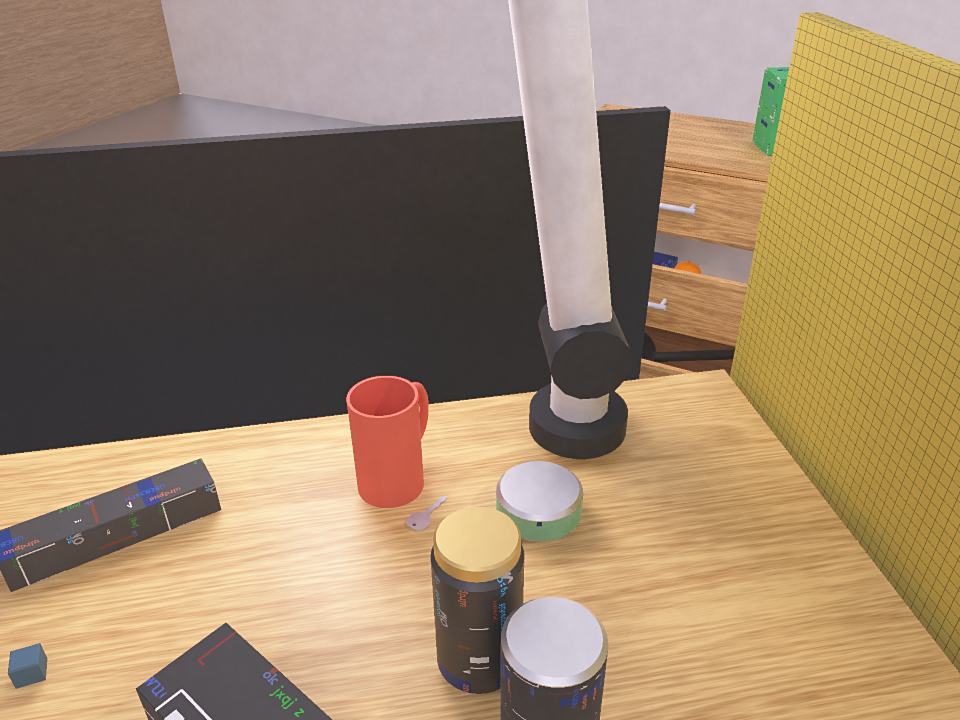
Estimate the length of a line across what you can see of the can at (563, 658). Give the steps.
Actual span ~ 7.0 cm
Edge pixels: (501, 658), (606, 658)
Apparent span = 606 - 501 = 105 px
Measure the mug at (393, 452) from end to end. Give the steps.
Actual span ~ 13.1 cm
Edge pixels: (384, 376), (400, 505)
Apparent span = sqrt((400 - 384)**2 + (505 - 376)**2) = 130 px
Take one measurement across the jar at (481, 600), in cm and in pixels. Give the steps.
Actual span ~ 6.6 cm
Edge pixels: (433, 600), (522, 600)
Apparent span = 522 - 433 = 89 px
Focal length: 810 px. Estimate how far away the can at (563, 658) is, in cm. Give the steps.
Distance = focal length * actual span / apparent span = 810 * 7.0 / 105 = 54.0 cm
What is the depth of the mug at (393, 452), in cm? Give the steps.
Distance = focal length * actual span / apparent span = 810 * 13.1 / 130 = 81.6 cm
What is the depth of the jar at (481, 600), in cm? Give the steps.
Distance = focal length * actual span / apparent span = 810 * 6.6 / 89 = 60.1 cm
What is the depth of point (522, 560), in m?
0.596
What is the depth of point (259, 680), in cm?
58.7
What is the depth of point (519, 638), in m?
0.558
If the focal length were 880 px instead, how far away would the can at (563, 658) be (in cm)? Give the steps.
Distance = focal length * actual span / apparent span = 880 * 7.0 / 105 = 58.7 cm
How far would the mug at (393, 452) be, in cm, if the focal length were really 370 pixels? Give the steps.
Distance = focal length * actual span / apparent span = 370 * 13.1 / 130 = 37.3 cm
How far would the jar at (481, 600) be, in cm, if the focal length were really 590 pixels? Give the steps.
Distance = focal length * actual span / apparent span = 590 * 6.6 / 89 = 43.8 cm
